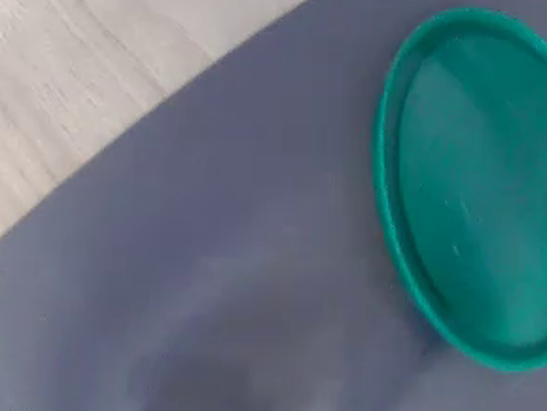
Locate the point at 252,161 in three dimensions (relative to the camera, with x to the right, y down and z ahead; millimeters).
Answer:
(-4, -8, 105)

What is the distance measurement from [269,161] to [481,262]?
2.06 inches

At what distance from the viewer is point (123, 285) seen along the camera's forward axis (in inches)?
3.86

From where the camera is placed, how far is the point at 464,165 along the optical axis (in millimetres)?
111

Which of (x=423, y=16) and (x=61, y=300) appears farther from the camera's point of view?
(x=423, y=16)

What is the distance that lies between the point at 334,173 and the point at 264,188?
0.048ft

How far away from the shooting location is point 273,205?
10.5 centimetres

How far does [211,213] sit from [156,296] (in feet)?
0.062

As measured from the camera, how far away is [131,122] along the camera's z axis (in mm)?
103

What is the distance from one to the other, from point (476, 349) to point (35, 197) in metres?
0.097

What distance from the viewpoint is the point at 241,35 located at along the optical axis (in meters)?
0.109

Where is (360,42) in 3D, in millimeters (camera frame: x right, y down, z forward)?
(21, -37, 114)

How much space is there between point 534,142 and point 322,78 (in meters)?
0.059

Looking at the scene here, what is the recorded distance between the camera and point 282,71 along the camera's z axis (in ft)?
0.359

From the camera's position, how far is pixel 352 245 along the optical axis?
0.106m

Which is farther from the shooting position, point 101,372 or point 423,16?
point 423,16

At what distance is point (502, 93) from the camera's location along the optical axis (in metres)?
0.116

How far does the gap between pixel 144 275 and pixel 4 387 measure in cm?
3.8

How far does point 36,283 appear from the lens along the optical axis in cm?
9.5

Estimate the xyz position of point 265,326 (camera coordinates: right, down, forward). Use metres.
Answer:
(-0.001, 0.023, 0.101)
